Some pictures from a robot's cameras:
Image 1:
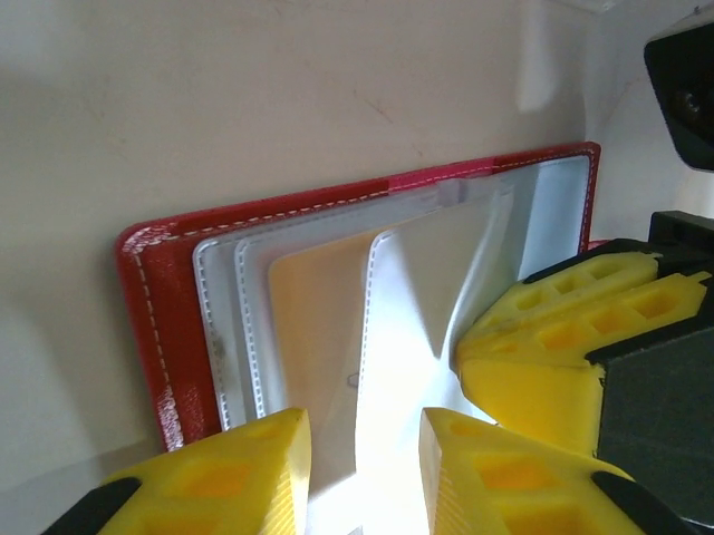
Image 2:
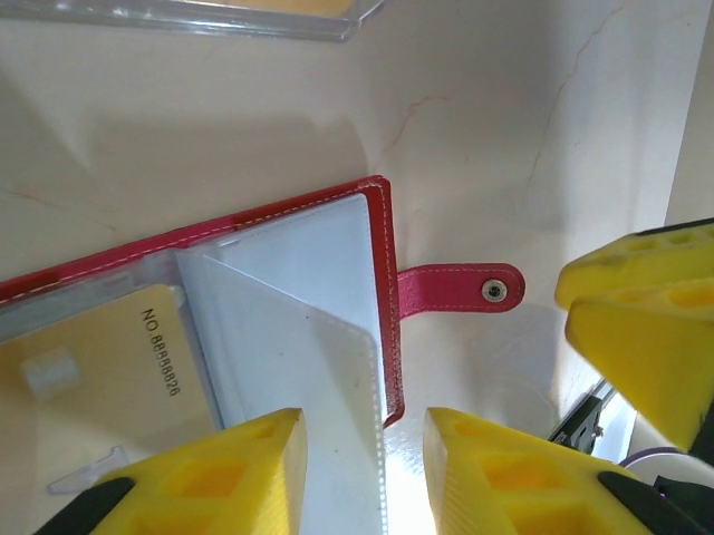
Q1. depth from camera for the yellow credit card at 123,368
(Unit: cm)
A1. The camera is 10.4 cm from the yellow credit card at 123,368.

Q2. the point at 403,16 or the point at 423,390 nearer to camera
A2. The point at 403,16 is nearer the lens.

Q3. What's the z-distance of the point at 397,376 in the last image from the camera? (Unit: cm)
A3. It's about 18.9 cm away.

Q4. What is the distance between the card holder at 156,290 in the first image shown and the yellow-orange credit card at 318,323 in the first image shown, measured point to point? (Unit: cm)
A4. Approximately 3.7 cm.

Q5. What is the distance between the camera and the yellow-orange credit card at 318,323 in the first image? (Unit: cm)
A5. Somewhere near 10.3 cm.

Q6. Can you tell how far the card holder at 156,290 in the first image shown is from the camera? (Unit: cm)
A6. Somewhere near 7.9 cm.

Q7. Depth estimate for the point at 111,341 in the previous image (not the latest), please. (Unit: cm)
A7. The camera is 7.9 cm from the point at 111,341 in the previous image (not the latest).

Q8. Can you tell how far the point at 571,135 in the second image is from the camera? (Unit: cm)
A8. The depth is 25.5 cm.

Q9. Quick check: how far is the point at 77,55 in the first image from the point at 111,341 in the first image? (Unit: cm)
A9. Best guess: 4.7 cm.

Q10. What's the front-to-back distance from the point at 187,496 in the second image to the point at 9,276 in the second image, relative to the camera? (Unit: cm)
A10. It's 2.8 cm deeper.

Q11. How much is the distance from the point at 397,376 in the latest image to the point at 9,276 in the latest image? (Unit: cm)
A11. About 14.1 cm, straight-line.

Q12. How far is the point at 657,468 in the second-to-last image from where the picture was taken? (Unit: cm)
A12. It's 10.5 cm away.

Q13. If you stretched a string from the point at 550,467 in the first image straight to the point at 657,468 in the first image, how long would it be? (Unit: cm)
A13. Just about 6.1 cm.

